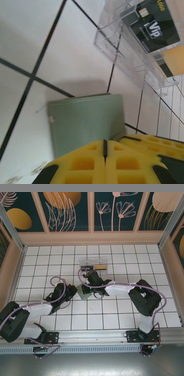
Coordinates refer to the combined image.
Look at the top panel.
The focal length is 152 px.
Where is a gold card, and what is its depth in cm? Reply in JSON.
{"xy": [177, 61], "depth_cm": 26.6}
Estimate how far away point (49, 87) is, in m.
0.138
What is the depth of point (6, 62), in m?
0.112
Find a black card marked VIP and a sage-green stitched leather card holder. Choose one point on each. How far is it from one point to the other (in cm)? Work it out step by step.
Black card marked VIP: at (155, 32), depth ≈ 21.2 cm
Sage-green stitched leather card holder: at (84, 118), depth ≈ 13.1 cm
Gap across the image ≈ 14.0 cm
Depth gap = 21.2 − 13.1 = 8.1 cm
Distance = √(gap across the image² + depth gap²) = √(14.0² + 8.1²) = 16.2 cm
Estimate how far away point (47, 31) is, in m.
0.139
